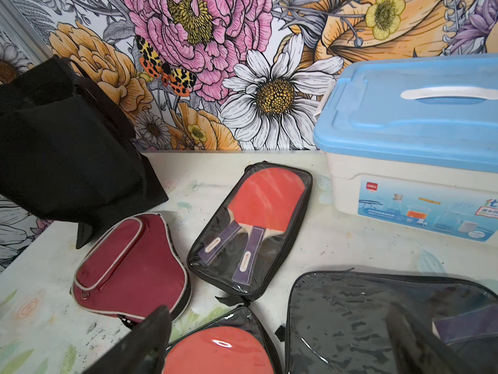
> Does the TCP fall short of the red paddle located at [223, 349] after 50 mm along its heading?
[a] Yes [b] No
[a]
> Which way in the onboard image, up or down, gets the tool pointing at the red paddle located at [223, 349]?
[a] down [b] up
[a]
> Can you tell how far the maroon fabric paddle cover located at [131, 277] is from the camera?
[a] 192 mm [b] 778 mm [c] 95 mm [d] 386 mm
[d]
> The pouch located at [240, 249] — how far ahead of the fingertips along the approach axis?
[a] 124 mm [b] 244 mm
[b]
> Is the target, the red paddle located at [223, 349], left or right of where the fingers are?
[a] right [b] left
[b]
> is the gripper right of the maroon fabric paddle cover
[a] No [b] Yes
[b]
